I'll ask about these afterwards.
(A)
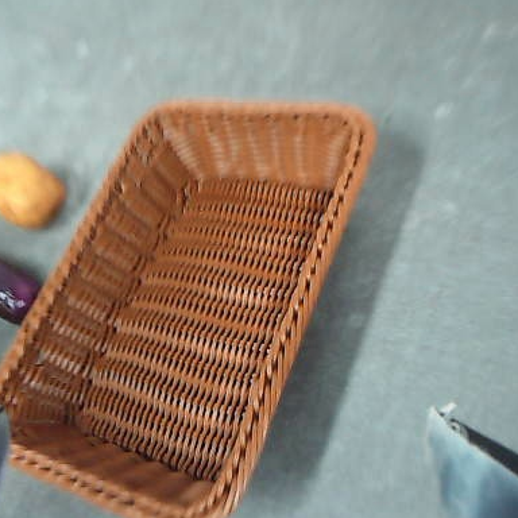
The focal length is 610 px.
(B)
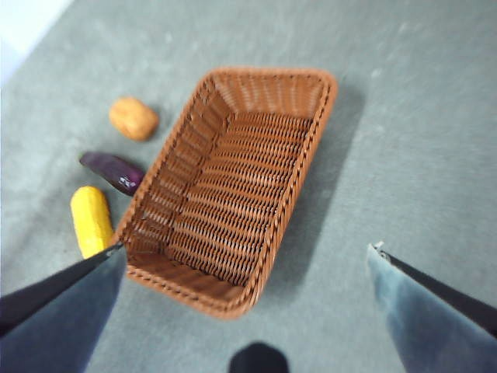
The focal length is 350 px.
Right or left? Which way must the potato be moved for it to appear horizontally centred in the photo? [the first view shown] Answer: Right.
